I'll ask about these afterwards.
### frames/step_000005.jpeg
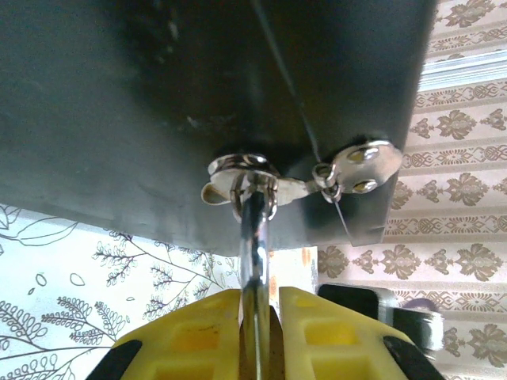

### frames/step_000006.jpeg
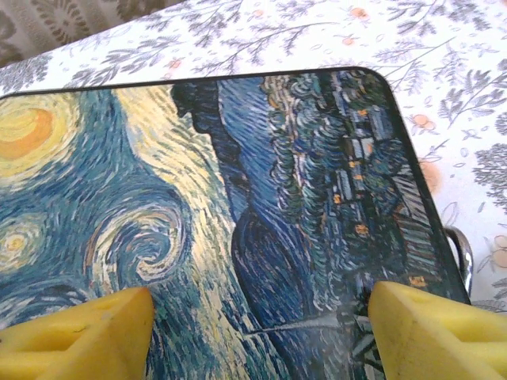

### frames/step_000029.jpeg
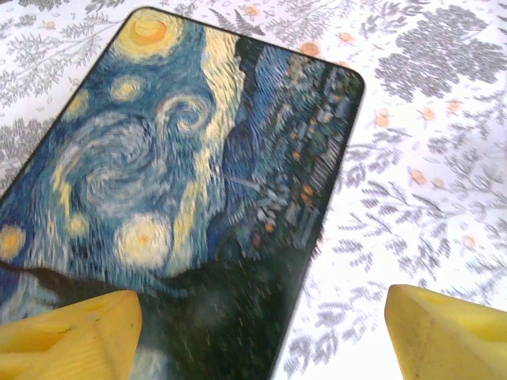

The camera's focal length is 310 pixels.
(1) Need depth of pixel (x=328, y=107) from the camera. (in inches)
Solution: 7.8
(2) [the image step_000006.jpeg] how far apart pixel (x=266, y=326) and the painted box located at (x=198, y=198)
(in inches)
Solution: 1.9
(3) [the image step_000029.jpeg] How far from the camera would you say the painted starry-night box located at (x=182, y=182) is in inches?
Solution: 7.1
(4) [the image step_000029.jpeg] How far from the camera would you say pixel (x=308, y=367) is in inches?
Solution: 8.9
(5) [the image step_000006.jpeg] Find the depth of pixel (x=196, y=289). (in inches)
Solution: 3.8
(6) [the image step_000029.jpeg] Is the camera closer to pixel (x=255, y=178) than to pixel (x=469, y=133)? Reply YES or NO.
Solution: YES
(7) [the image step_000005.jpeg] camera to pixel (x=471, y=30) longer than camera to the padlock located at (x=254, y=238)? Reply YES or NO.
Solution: YES
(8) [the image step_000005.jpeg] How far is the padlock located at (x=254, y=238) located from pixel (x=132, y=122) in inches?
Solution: 1.3
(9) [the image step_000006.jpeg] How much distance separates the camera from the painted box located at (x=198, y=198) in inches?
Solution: 4.3
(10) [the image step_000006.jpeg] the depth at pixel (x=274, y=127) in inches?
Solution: 4.8
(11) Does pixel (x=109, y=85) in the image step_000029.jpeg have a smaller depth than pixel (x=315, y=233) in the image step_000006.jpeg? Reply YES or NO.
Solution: NO
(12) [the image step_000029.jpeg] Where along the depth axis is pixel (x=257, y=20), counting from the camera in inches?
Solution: 13.1
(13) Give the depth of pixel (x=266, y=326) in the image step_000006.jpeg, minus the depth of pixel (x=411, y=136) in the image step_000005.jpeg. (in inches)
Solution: -22.9
